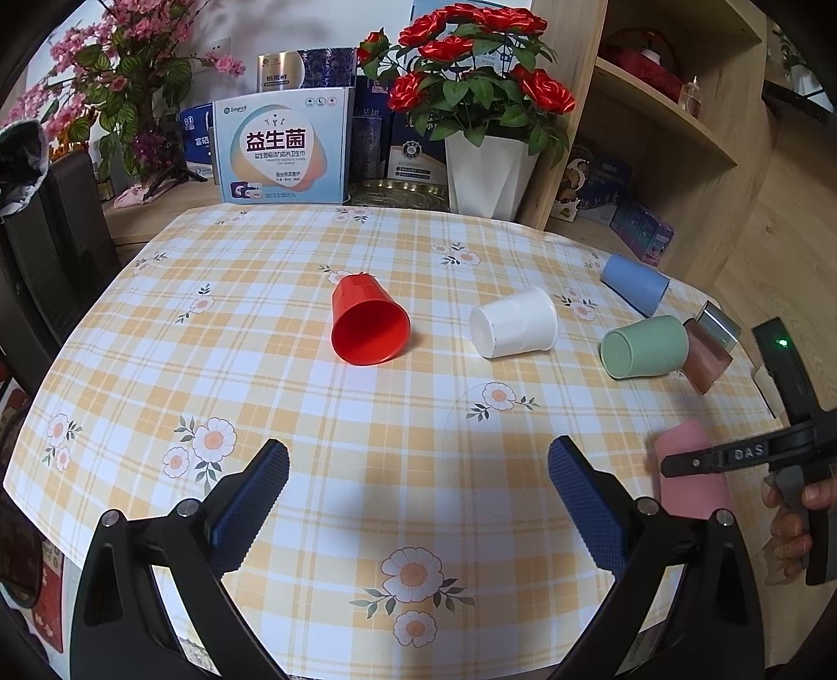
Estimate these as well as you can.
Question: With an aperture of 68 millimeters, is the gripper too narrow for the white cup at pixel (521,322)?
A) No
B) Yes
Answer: A

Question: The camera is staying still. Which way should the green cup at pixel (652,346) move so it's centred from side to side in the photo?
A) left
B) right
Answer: A

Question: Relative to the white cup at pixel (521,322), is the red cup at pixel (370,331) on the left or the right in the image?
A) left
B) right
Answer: A

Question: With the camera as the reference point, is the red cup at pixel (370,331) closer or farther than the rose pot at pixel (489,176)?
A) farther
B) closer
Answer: B

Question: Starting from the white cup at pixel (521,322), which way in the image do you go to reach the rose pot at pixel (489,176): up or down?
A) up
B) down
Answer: A

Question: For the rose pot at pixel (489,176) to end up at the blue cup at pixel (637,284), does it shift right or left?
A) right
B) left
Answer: A

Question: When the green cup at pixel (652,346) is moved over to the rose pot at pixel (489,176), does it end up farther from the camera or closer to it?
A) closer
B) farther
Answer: B

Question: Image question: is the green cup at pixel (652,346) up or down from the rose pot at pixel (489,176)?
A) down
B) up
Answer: A

